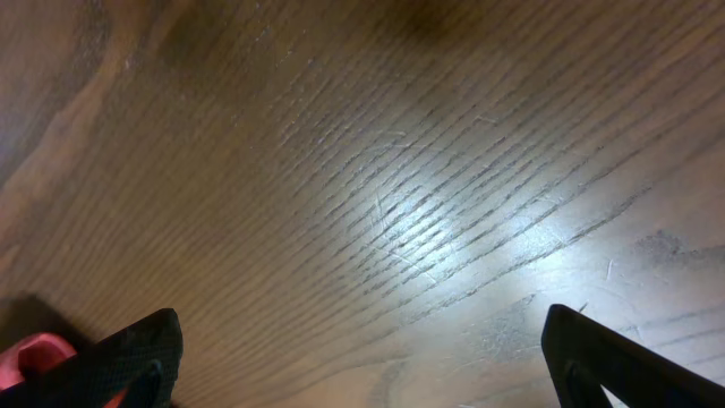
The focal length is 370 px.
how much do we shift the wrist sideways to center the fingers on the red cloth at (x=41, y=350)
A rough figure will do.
Left 19 cm.

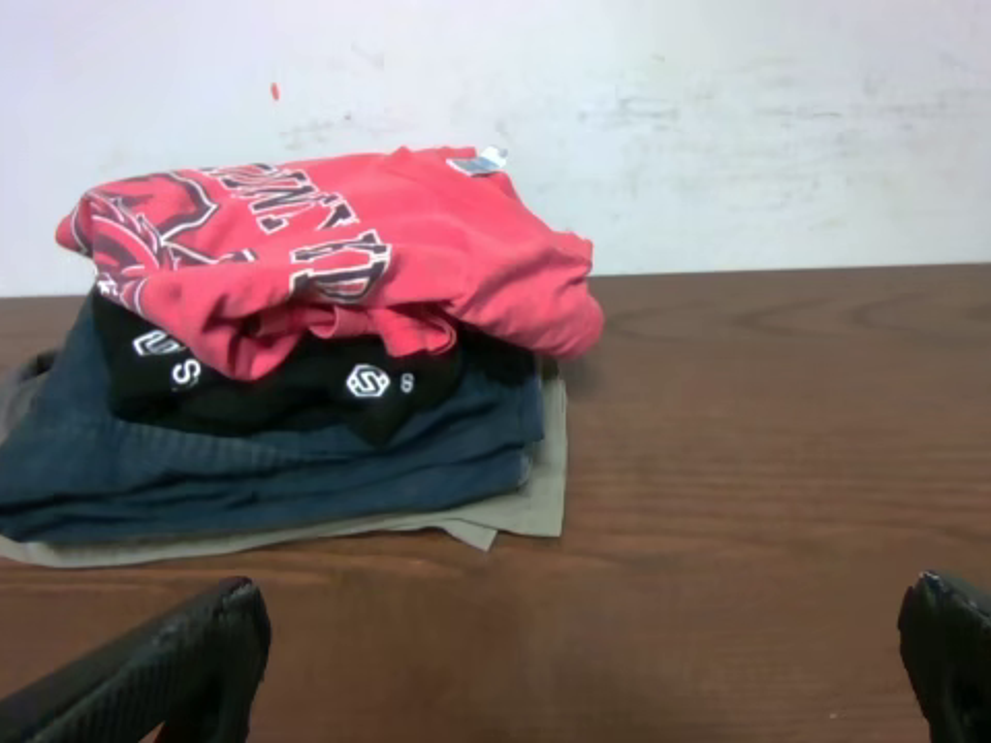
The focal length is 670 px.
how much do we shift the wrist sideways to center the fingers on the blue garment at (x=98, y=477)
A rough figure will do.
Left 21 cm.

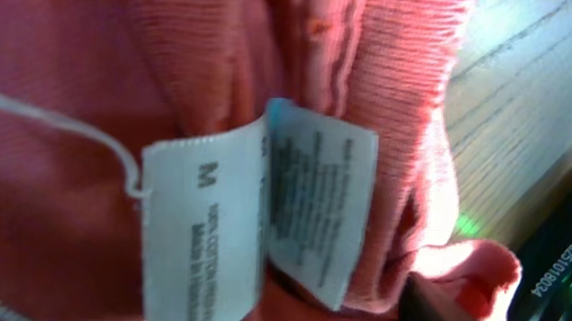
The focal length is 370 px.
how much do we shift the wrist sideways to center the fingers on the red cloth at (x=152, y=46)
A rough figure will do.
Left 3 cm.

